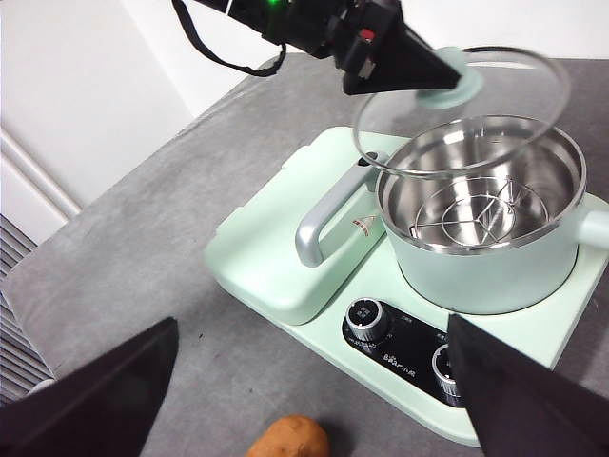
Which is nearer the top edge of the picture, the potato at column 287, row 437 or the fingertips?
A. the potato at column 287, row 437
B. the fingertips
B
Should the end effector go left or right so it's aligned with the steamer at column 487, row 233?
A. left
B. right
B
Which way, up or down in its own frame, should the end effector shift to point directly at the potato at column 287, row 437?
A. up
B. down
B
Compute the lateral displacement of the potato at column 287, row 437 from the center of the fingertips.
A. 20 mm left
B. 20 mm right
A
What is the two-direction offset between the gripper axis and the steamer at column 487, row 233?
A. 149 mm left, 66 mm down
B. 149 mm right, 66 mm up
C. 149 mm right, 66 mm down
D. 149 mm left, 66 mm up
C
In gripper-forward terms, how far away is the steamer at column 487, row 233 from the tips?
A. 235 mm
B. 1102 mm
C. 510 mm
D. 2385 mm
A
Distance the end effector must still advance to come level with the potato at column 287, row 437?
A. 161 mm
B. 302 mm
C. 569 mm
A
